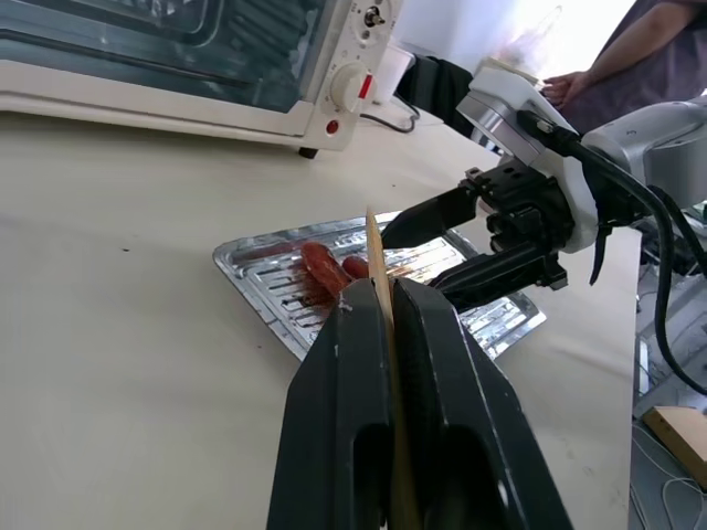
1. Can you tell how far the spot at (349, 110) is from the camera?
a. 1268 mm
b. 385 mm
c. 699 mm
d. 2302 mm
b
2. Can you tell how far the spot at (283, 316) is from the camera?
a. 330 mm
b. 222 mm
b
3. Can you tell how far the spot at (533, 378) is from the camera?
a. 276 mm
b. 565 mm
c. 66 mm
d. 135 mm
a
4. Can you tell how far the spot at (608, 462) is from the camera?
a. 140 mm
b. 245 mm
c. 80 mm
b
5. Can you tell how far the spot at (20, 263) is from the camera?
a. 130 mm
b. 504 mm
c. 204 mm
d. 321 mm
c
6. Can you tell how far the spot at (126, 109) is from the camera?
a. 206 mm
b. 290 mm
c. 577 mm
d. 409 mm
b
